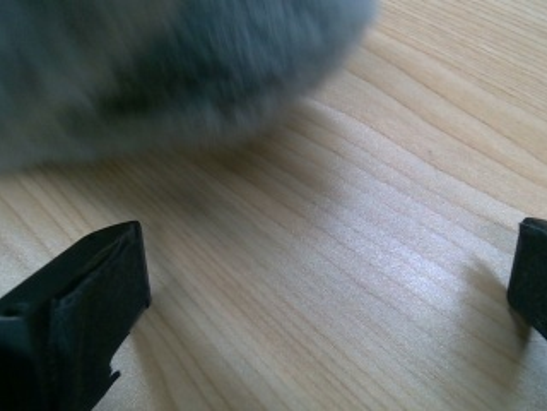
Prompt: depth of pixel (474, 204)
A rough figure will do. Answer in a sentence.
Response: Pixel (474, 204) sits about 11 centimetres away.

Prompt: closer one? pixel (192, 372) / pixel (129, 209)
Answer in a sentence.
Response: Pixel (192, 372) is the nearer one.

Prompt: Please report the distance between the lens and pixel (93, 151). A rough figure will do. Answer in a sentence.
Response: It's about 11 centimetres away.

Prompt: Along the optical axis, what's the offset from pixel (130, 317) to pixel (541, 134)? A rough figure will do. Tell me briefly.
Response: Roughly 4 centimetres.

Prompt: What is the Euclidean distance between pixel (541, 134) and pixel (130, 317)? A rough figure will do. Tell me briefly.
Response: Roughly 13 centimetres.

